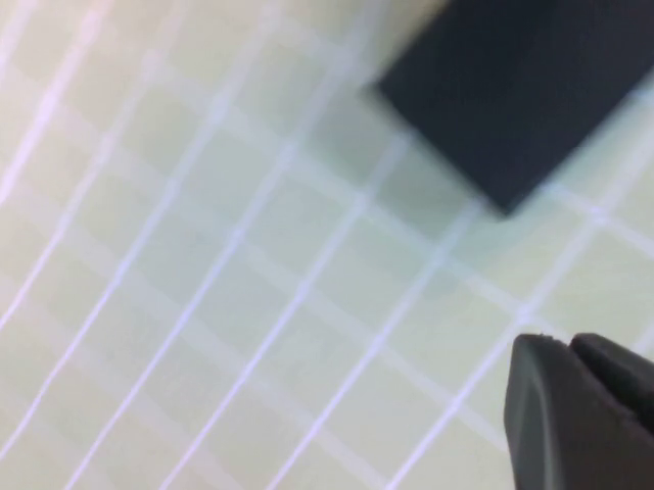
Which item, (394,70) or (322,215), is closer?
(394,70)

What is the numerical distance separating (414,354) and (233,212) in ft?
0.341

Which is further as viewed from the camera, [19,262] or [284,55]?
[19,262]

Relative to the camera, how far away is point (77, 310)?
1.025 ft

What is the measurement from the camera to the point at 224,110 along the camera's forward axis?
0.286 metres

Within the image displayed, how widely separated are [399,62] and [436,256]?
0.082 metres

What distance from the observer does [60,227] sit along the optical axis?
31.5 centimetres

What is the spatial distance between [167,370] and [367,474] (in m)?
0.106

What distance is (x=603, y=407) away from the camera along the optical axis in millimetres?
85

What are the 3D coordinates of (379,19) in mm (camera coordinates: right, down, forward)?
(24, -99, 262)

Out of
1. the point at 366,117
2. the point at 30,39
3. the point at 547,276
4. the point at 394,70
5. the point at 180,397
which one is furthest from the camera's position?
the point at 30,39

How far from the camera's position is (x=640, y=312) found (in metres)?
0.230

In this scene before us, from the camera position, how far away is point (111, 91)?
30.5cm

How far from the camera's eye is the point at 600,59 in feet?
0.649

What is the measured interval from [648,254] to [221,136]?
0.606 ft

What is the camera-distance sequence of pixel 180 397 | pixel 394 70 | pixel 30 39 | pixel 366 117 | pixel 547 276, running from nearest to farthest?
pixel 394 70, pixel 547 276, pixel 366 117, pixel 180 397, pixel 30 39

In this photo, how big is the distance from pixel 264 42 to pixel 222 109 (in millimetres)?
36

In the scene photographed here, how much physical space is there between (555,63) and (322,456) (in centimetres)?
18.2

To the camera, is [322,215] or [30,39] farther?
[30,39]

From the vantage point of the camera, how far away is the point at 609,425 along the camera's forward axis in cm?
8.1

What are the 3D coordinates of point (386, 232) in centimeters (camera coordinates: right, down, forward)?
(2.7, -0.9, 26.1)

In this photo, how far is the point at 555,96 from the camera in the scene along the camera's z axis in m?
0.203

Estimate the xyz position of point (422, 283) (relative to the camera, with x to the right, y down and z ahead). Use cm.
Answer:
(4.1, 1.2, 25.6)
